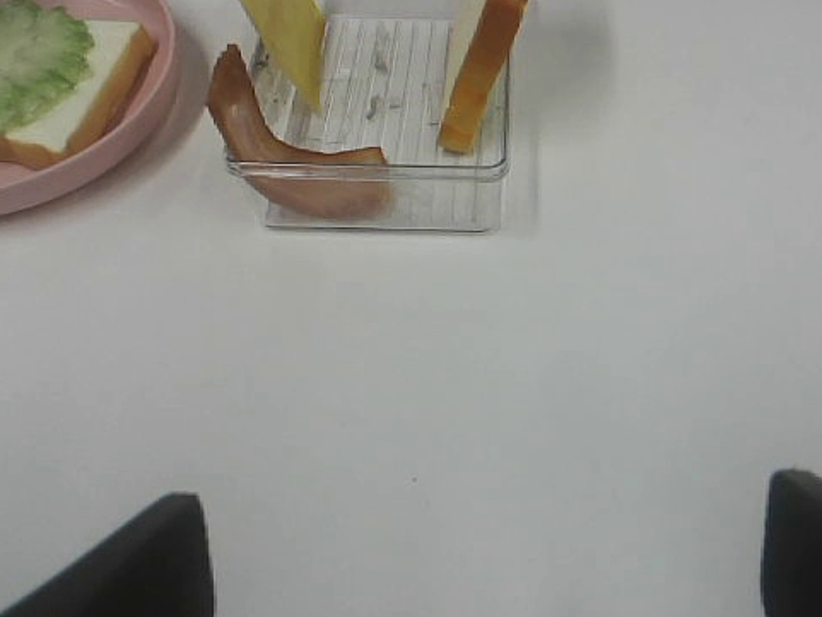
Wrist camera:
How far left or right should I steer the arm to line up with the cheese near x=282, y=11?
Should be 94 millimeters to the left.
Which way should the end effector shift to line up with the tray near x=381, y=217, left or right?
Should be left.
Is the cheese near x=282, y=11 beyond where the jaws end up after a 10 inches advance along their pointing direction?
Yes.
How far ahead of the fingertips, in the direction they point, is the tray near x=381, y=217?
316 millimeters.
